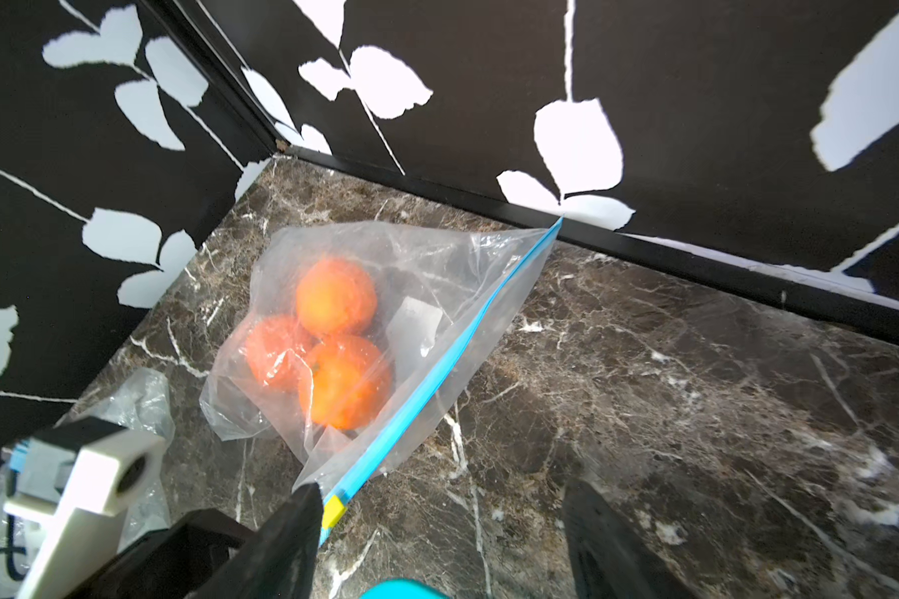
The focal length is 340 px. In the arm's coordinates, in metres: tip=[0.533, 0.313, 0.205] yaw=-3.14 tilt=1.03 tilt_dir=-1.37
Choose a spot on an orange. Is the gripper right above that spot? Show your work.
Orange: at (336, 319)
Spot straight below the gripper: (516, 513)
Error right in the picture ≈ -0.152 m
Error up in the picture ≈ 0.151 m
Picture right, in the arm's axes = (cos(yaw), sin(yaw)) = (cos(-3.14), sin(-3.14)) = (-1.000, -0.002)
Picture up, in the arm's axes = (-sin(yaw), cos(yaw)) = (0.002, -1.000)
Move = error right × picture right + error up × picture up = -0.152 × (-1.000, -0.002) + 0.151 × (0.002, -1.000) = (0.152, -0.151) m
New position = tip + move = (0.533, 0.313) + (0.152, -0.151) = (0.685, 0.162) m
Length of the move = √(0.152² + (-0.151)²) = 0.214 m
Lined up (within 0.02 m)? 0.214 ≥ 0.02, so no
